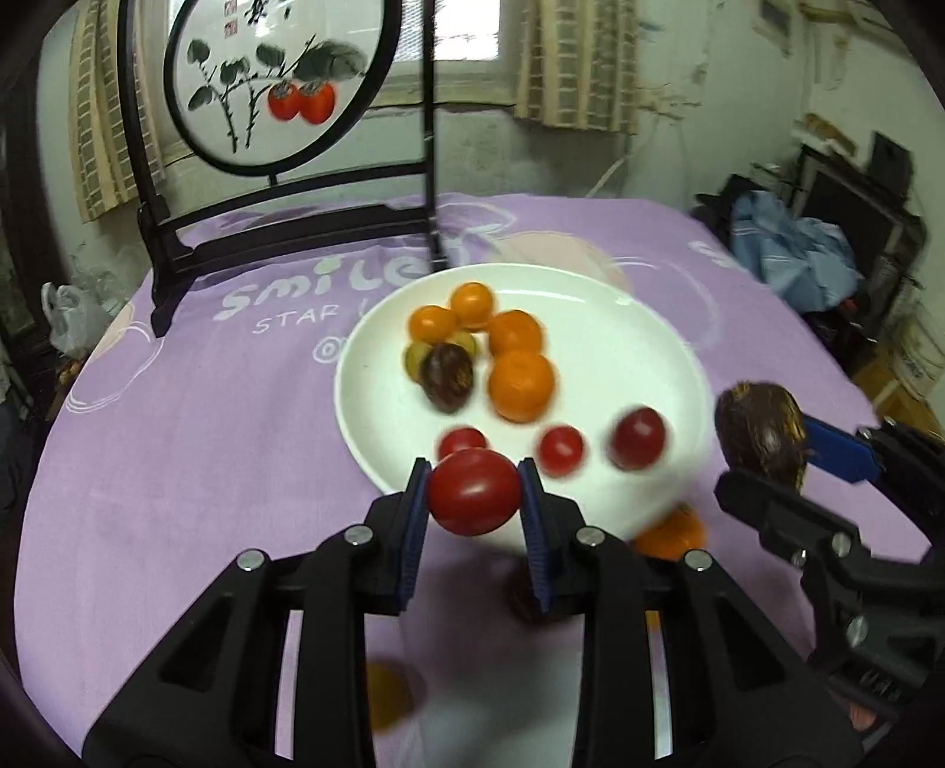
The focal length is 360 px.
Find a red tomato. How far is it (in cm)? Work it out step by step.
Pixel: (473, 489)
Edges: (460, 450), (485, 533)
Span in pixels = √((485 − 460)² + (533 − 450)²) = 87 px
Physical span ≈ 2.7 cm
Depth = focal length × physical span / span in pixels = 360 × 2.7 / 87 = 11.2 cm
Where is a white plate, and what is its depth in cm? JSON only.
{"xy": [618, 358], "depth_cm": 27.8}
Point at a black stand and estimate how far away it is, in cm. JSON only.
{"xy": [178, 265], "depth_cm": 33.0}
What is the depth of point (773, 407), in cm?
9.0
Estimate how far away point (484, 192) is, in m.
0.974
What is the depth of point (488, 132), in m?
0.837
